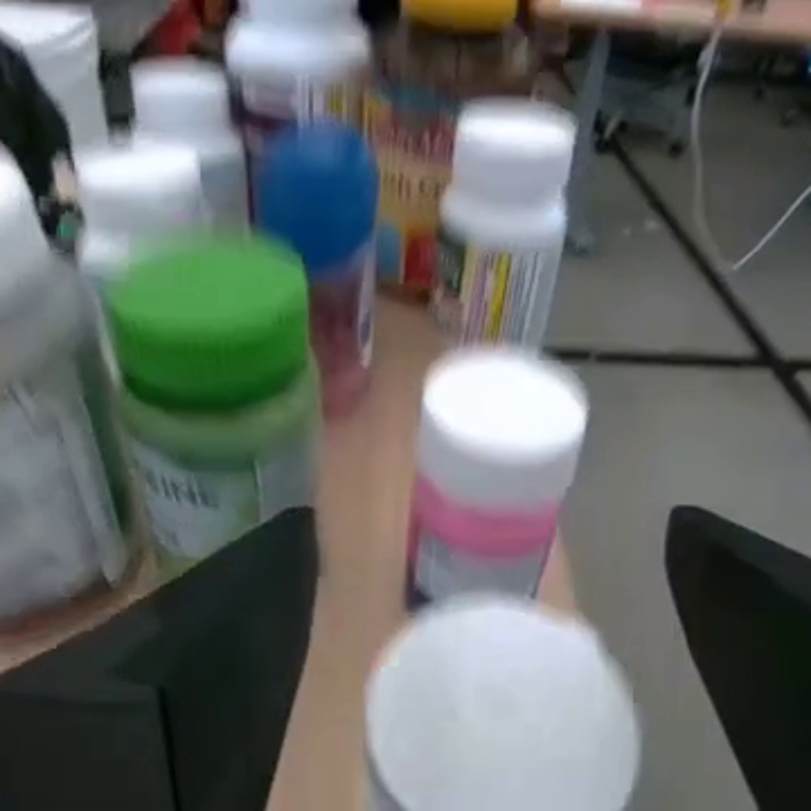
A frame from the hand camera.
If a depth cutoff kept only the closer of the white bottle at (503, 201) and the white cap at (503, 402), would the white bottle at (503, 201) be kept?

no

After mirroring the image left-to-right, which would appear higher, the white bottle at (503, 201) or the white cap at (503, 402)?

the white bottle

